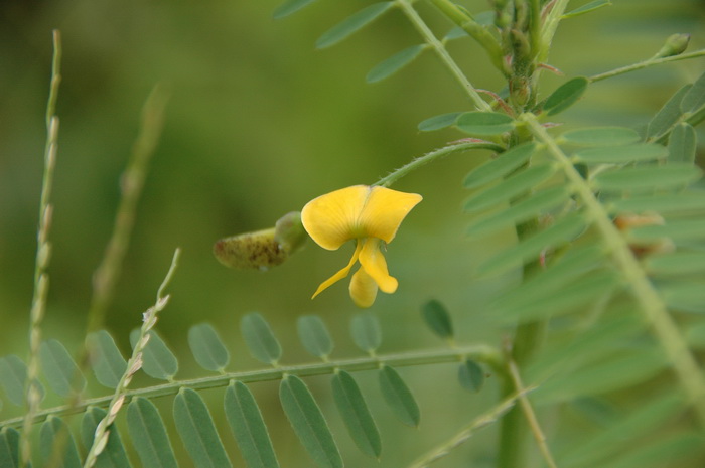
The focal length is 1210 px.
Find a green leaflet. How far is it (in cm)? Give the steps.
Pixel: (535, 245)
Endpoints: (478, 273), (584, 219)
Span in the image = √((584 - 478)² + (273 - 219)²) = 119 px
True span ≈ 1.5 cm
Depth = focal length · true span / span in the image = 1210 · 1.5 / 119 = 15.3 cm
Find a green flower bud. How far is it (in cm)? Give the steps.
Pixel: (262, 245)
Endpoints: (218, 260), (305, 231)
Span in the image = √((305 - 218)² + (260 - 231)²) = 92 px
True span ≈ 1.5 cm
Depth = focal length · true span / span in the image = 1210 · 1.5 / 92 = 19.7 cm
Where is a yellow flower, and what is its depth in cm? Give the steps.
Pixel: (361, 226)
Endpoints: (357, 185), (364, 306)
Span in the image = √((364 - 357)² + (306 - 185)²) = 121 px
True span ≈ 1.8 cm
Depth = focal length · true span / span in the image = 1210 · 1.8 / 121 = 18.0 cm
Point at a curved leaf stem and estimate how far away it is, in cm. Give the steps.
Pixel: (434, 157)
Endpoints: (373, 184), (501, 145)
Span in the image = √((501 - 373)² + (184 - 145)²) = 134 px
True span ≈ 2.0 cm
Depth = focal length · true span / span in the image = 1210 · 2.0 / 134 = 18.1 cm
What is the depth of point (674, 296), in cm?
13.8
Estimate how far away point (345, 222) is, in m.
0.183
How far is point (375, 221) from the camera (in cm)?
18.2
